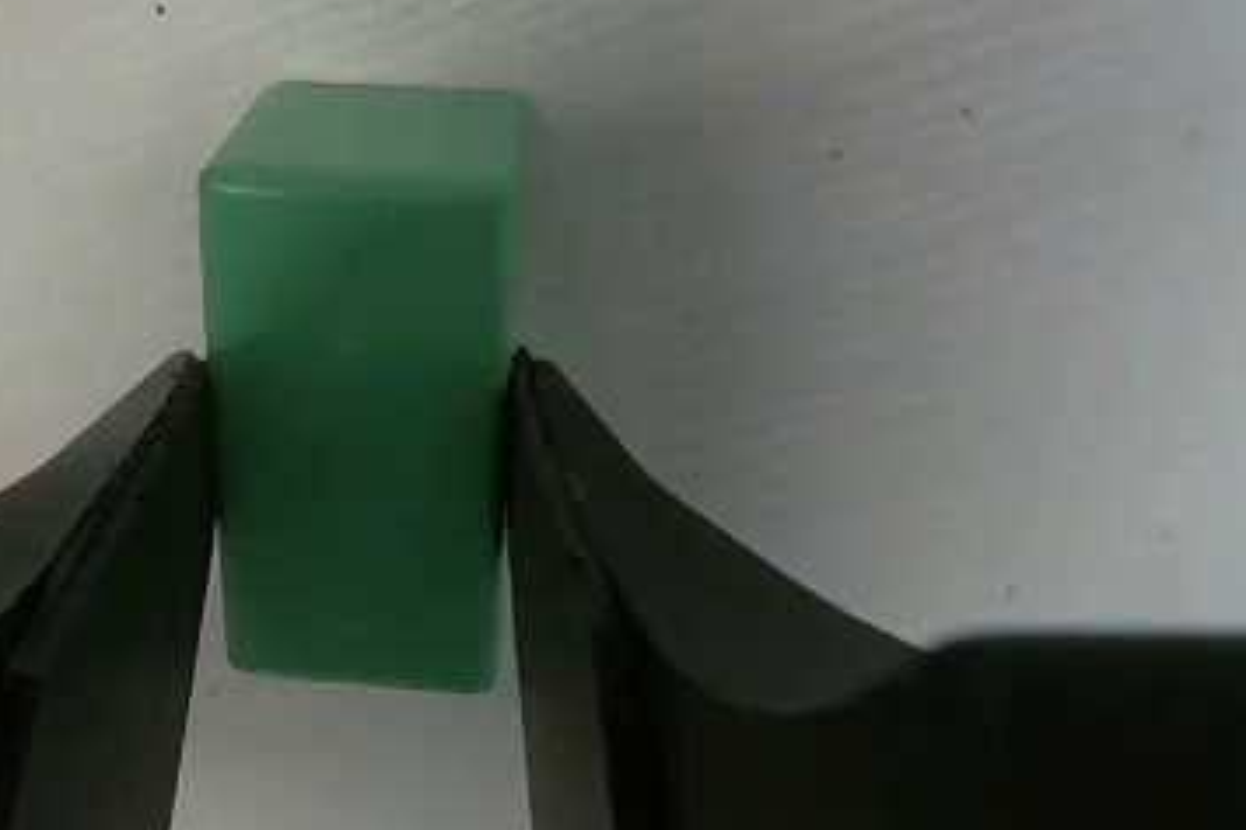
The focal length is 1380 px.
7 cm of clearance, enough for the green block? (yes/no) yes
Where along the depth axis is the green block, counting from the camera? roughly 12.7 cm
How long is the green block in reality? roughly 6.3 cm
